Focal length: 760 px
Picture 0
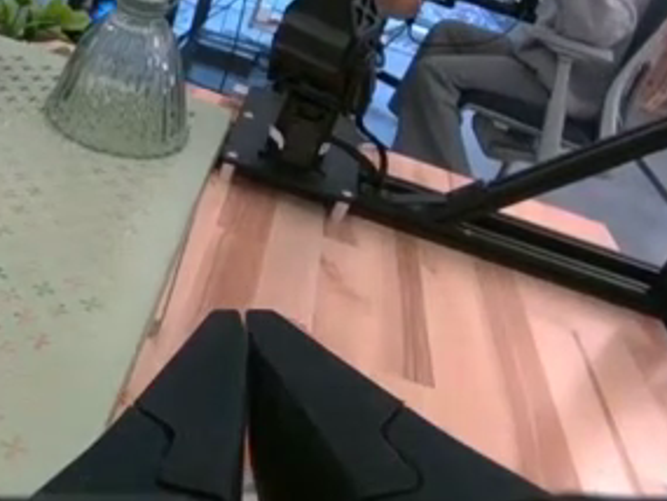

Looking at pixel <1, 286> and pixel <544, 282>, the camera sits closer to pixel <1, 286>.
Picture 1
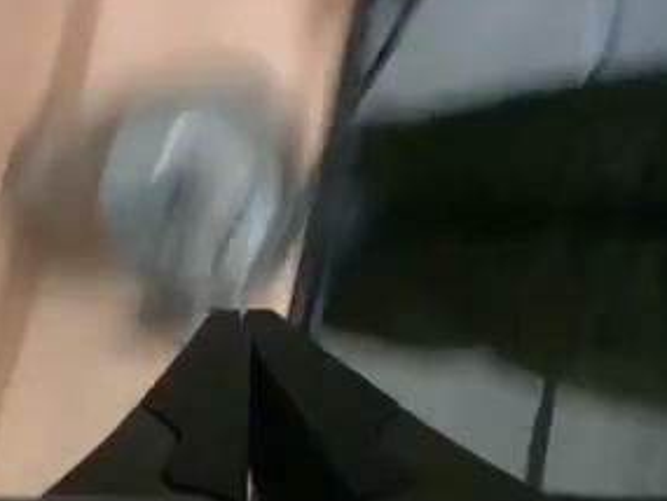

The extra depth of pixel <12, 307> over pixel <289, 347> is 19 centimeters.
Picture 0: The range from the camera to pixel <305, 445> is 7 centimeters.
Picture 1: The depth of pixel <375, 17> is 38 centimeters.
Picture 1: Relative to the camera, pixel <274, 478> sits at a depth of 9 centimeters.
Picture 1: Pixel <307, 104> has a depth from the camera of 37 centimeters.
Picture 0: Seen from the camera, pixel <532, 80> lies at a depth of 236 centimeters.
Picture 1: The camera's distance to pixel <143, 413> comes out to 7 centimeters.
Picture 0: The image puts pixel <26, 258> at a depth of 24 centimeters.
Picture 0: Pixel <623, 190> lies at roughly 375 centimeters from the camera.
